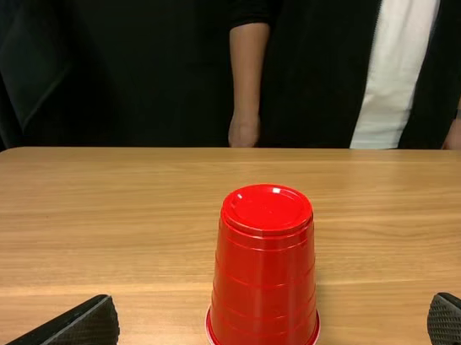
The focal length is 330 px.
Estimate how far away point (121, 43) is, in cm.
58.7
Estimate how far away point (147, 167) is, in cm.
52.6
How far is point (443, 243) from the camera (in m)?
0.382
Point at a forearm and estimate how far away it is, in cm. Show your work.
Pixel: (248, 38)
Edge pixels: (238, 114), (250, 24)
Apparent span = √((250 - 238)² + (114 - 24)²) = 91 px
Physical span ≈ 16.3 cm
Distance = focal length × physical span / apparent span = 330 × 16.3 / 91 = 59.1 cm
